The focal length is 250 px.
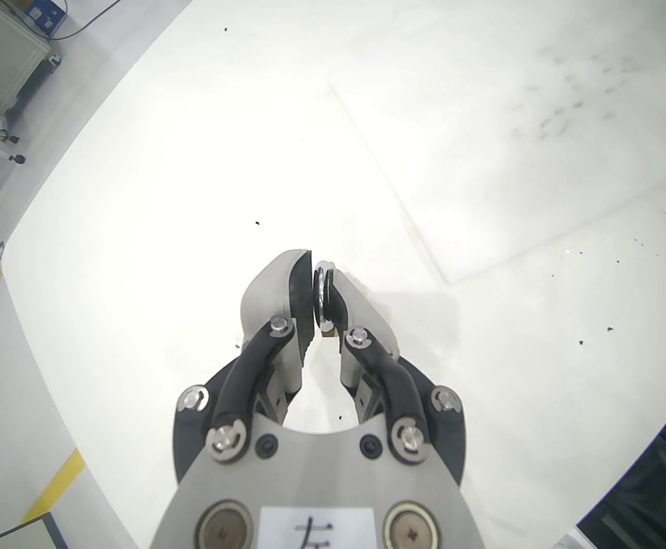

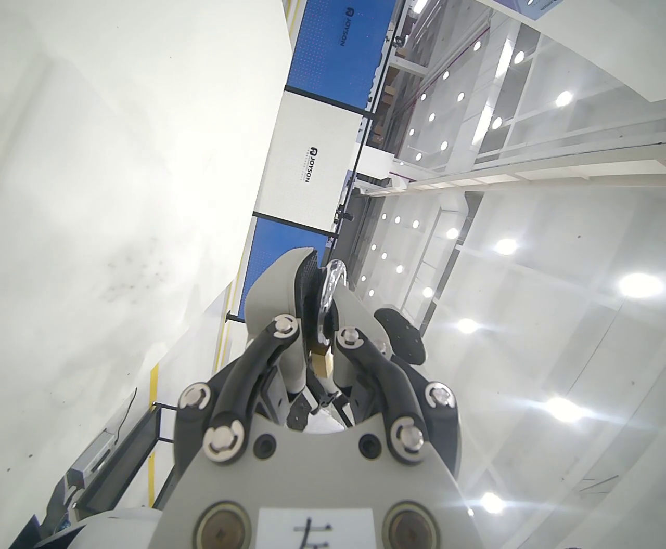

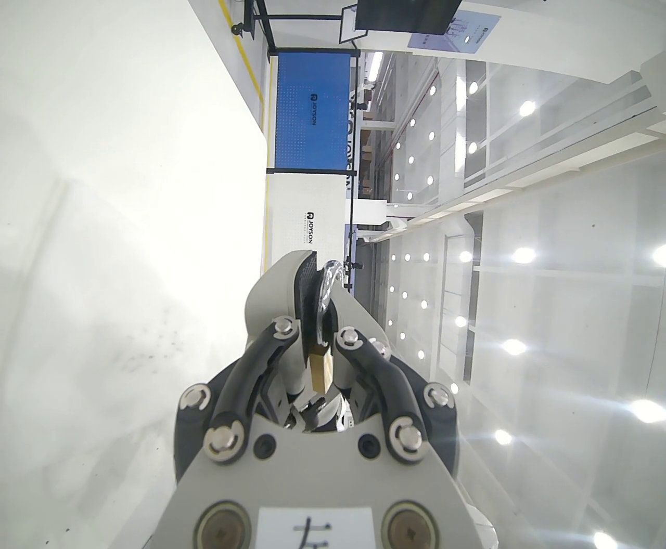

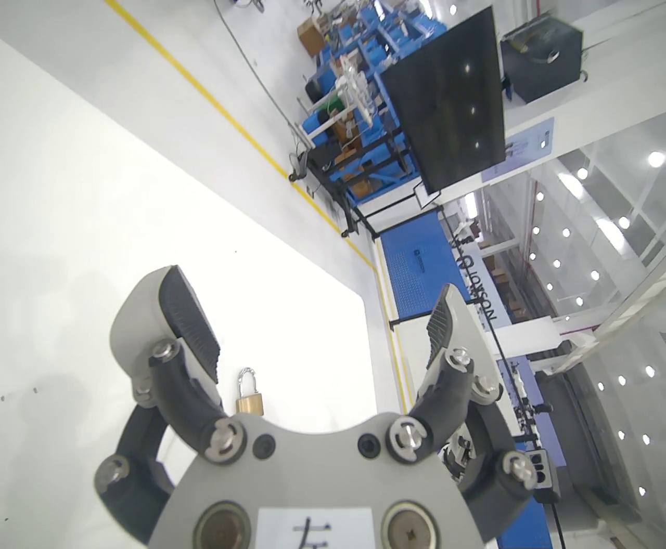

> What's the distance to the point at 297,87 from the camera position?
The depth is 349 centimetres.
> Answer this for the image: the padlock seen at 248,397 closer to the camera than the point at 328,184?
yep
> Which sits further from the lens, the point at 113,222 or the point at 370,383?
Probably the point at 370,383.
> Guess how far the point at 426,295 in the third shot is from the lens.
Its depth is about 884 centimetres.
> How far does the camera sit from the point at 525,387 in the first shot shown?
About 15 centimetres.
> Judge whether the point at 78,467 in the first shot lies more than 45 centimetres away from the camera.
nope
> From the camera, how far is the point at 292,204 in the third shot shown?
326 centimetres or so.
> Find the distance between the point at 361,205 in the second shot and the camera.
That's 1120 centimetres.
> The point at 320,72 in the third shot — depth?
Approximately 302 centimetres.
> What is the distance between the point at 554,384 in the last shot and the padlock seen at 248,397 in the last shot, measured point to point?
Around 809 centimetres.
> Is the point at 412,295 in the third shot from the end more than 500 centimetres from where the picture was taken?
yep
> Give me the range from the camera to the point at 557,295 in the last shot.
Roughly 589 centimetres from the viewpoint.
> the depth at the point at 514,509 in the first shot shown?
14 centimetres from the camera.
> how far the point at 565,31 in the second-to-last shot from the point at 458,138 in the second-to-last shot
I get 463 centimetres.
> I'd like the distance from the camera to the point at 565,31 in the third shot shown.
That's 235 centimetres.
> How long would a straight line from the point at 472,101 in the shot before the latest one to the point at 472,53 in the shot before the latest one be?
About 446 centimetres.
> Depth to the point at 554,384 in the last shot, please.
Somewhere near 561 centimetres.
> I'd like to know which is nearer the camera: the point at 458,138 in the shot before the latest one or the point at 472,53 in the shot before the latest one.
The nearer one is the point at 472,53 in the shot before the latest one.
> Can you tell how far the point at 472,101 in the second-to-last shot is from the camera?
Roughly 638 centimetres from the viewpoint.
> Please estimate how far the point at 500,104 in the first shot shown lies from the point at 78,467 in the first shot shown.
Around 51 centimetres.
